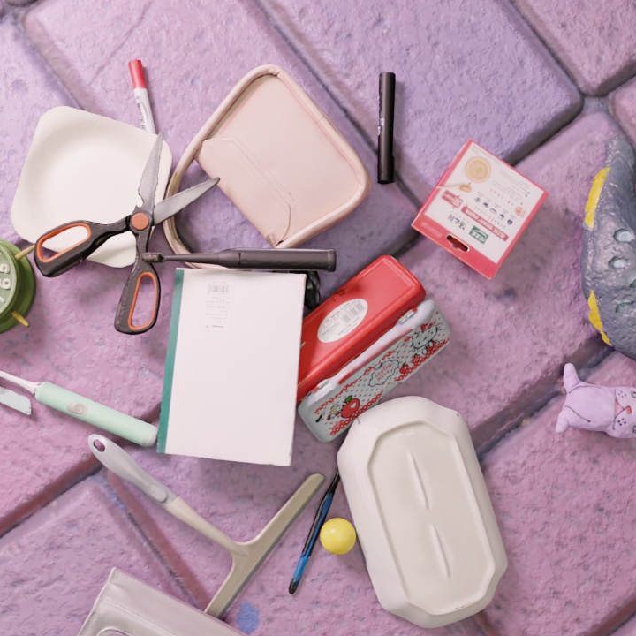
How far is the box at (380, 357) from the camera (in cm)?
93.2
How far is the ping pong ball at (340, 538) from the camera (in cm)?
91.4
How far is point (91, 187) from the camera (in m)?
0.916
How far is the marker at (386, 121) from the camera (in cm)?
96.0
